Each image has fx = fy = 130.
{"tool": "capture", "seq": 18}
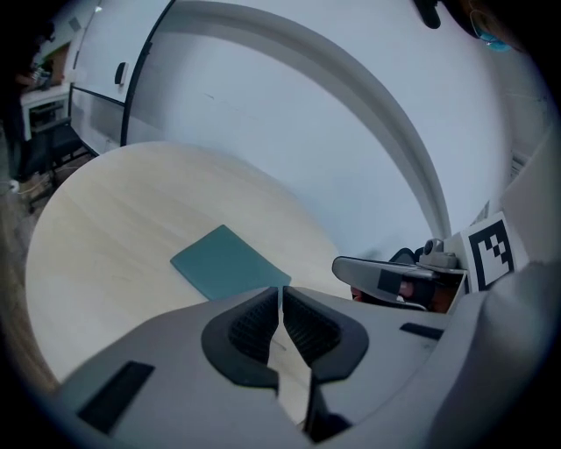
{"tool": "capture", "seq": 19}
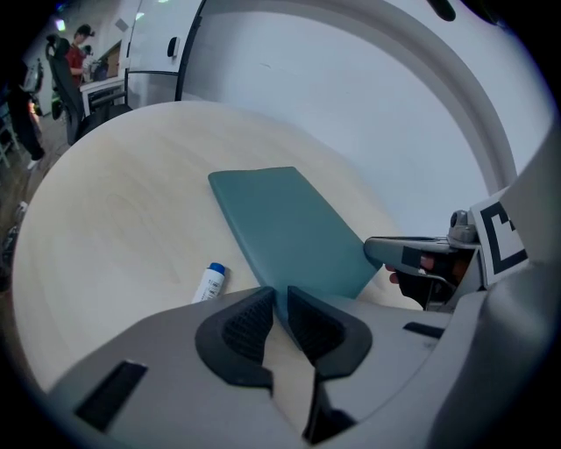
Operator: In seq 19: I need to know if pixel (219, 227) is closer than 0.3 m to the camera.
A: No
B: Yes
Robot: B
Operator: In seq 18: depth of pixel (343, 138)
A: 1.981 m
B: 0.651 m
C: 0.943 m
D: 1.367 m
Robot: B
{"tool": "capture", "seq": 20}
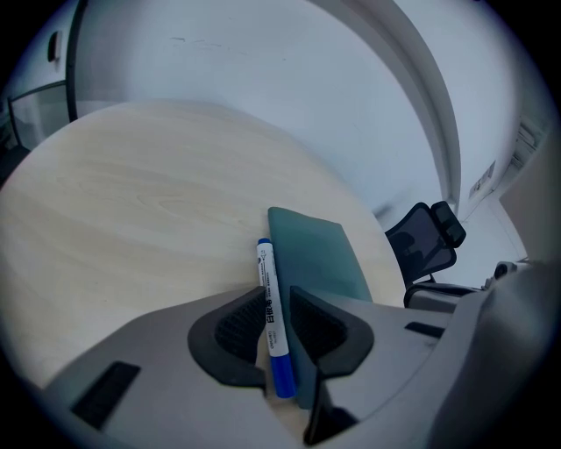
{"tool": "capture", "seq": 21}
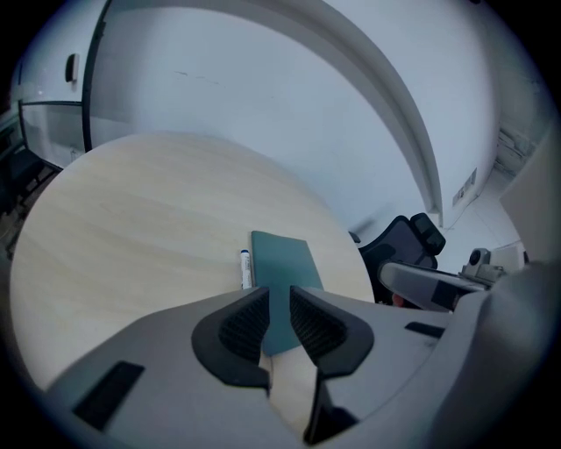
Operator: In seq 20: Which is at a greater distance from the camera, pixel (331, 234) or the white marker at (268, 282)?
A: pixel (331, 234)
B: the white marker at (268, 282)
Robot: A
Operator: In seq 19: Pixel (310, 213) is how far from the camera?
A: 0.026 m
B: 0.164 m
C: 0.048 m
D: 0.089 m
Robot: B
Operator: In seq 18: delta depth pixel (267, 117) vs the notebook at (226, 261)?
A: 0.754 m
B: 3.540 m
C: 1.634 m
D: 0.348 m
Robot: D
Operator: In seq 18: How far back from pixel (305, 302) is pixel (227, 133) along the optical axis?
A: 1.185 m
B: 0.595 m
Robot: B
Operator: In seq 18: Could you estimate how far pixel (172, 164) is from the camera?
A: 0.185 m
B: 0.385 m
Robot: B
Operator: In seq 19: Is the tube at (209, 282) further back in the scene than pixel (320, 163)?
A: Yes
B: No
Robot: B
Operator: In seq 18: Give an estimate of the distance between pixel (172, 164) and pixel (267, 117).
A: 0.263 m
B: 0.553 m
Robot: B
